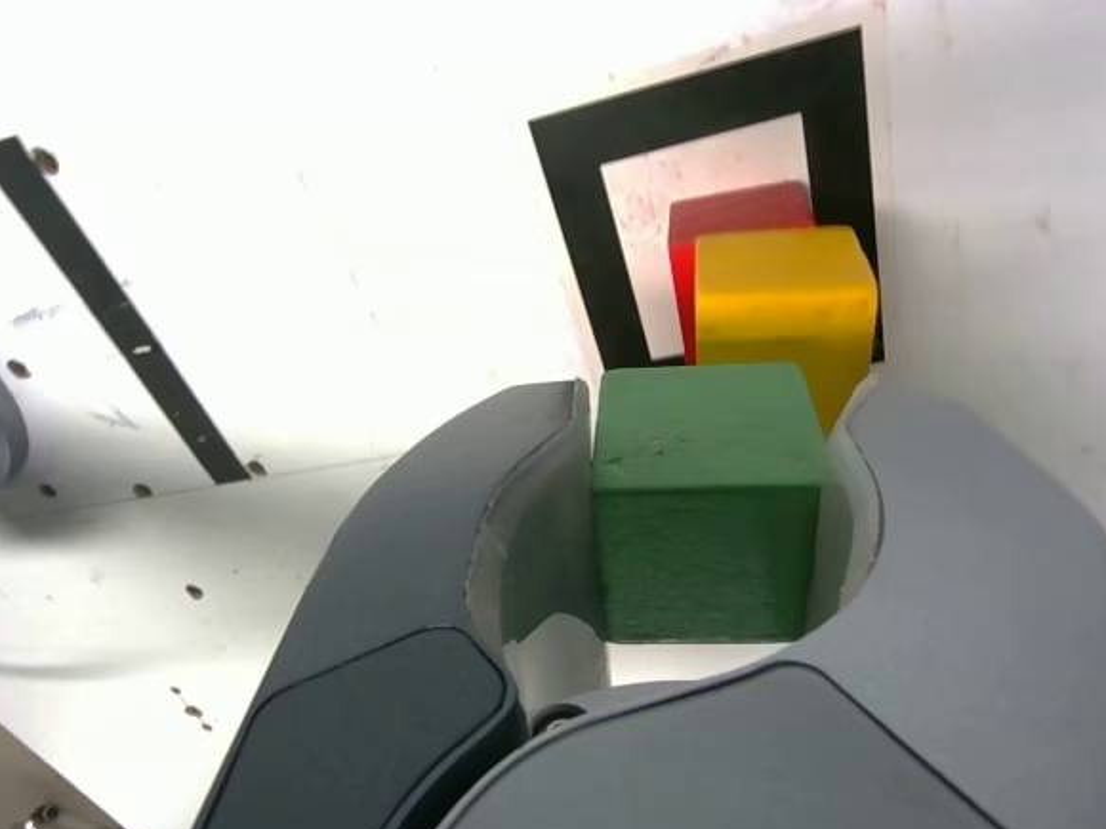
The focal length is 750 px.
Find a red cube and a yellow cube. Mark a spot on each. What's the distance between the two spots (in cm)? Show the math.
Red cube: at (765, 208), depth ≈ 21.5 cm
Yellow cube: at (790, 294), depth ≈ 16.7 cm
Offset across the image ≈ 3.6 cm
Depth offset = 21.5 − 16.7 = 4.8 cm
Distance = √(offset across the image² + depth offset²) = √(3.6² + 4.8²) = 6.0 cm
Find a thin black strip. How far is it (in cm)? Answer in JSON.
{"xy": [159, 366], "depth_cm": 30.0}
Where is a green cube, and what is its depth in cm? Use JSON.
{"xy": [710, 452], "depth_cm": 11.0}
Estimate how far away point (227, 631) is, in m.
0.40
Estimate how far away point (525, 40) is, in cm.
21.4
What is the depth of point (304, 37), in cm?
22.0
